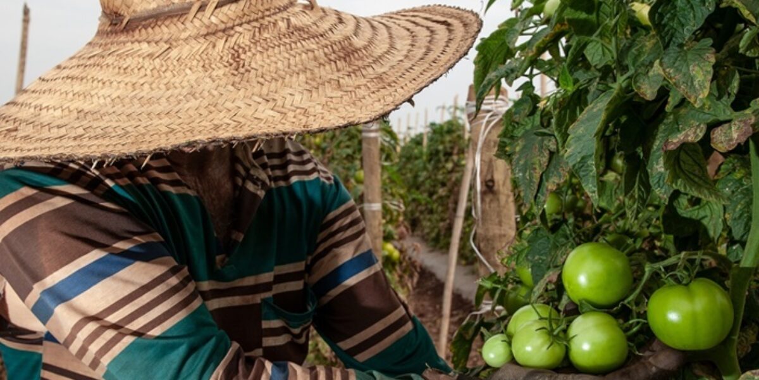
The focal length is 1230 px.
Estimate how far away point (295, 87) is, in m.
1.28
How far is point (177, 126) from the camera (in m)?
1.24
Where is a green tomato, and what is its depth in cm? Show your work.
Pixel: (691, 315)
Endpoints: (648, 316), (732, 313)
Apparent size = sqrt((732 - 648)^2 + (316 - 313)^2) = 84 px
Physical size: about 7.7 cm
Distance = focal length * physical size / apparent size = 1230 * 7.7 / 84 = 112.8 cm
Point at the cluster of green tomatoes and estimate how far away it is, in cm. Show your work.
Pixel: (598, 327)
Endpoints: (486, 341), (730, 301)
Apparent size = sqrt((730 - 486)^2 + (341 - 301)^2) = 247 px
Physical size: about 23.6 cm
Distance = focal length * physical size / apparent size = 1230 * 23.6 / 247 = 117.5 cm
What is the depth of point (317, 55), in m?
1.33
